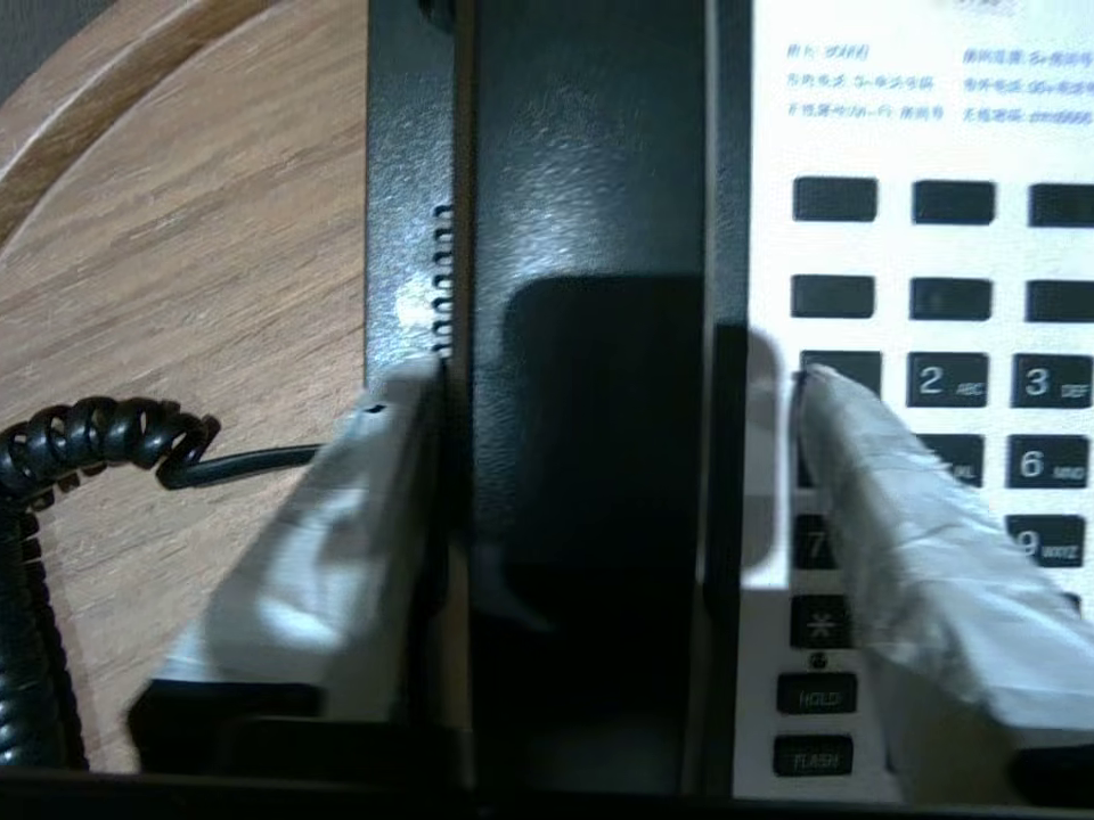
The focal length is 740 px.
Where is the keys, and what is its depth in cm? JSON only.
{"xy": [949, 382], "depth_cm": 13.1}
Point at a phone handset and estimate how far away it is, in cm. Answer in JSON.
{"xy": [587, 228], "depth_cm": 8.6}
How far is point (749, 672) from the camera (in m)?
0.135
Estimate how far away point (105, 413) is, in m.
0.163
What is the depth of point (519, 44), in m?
0.099
